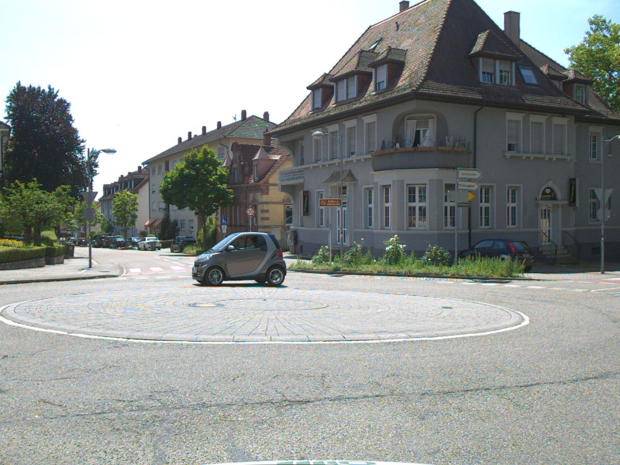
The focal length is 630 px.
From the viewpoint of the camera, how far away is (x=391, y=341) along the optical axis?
26.7ft

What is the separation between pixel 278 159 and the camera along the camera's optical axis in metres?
53.7

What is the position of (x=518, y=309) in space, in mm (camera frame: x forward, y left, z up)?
(12973, -4276, -1507)

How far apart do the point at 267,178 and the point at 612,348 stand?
4435 centimetres

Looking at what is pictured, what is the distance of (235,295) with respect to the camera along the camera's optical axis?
1478cm

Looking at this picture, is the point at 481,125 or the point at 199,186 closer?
the point at 481,125

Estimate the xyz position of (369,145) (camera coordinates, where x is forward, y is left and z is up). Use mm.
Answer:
(35503, -3382, 4713)

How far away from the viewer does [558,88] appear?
40190 millimetres

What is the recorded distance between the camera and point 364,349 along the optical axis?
7.66m

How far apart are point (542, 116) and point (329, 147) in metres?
12.4

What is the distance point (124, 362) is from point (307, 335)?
8.30 ft

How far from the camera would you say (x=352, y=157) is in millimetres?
36369

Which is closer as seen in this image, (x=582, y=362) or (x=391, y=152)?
(x=582, y=362)

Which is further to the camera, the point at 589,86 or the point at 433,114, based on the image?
the point at 589,86

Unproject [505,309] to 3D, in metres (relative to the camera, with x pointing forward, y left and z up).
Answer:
(12.88, -3.98, -1.49)

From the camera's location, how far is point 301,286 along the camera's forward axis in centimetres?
1861

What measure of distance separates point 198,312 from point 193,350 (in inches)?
145

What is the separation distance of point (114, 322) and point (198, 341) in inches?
87.2

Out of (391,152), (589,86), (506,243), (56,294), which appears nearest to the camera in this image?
(56,294)

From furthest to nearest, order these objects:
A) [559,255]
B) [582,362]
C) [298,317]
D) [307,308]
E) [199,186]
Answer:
1. [199,186]
2. [559,255]
3. [307,308]
4. [298,317]
5. [582,362]

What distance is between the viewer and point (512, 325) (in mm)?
10191

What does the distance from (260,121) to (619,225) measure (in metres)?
46.7

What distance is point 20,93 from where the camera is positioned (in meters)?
52.3
